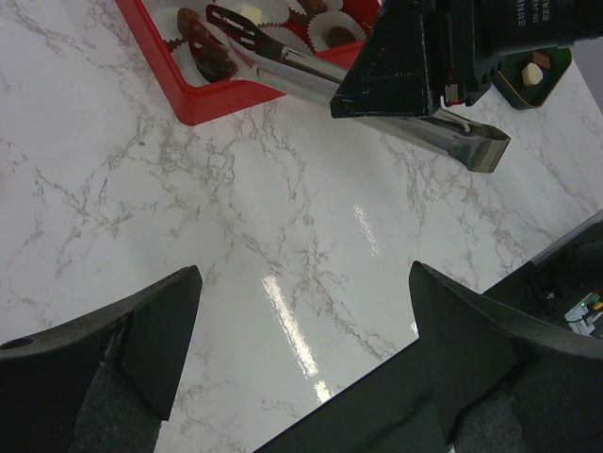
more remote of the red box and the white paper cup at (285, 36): The white paper cup
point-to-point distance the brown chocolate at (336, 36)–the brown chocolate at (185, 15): 0.172m
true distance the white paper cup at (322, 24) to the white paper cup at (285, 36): 0.058m
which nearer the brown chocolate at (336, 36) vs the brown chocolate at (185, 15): The brown chocolate at (185, 15)
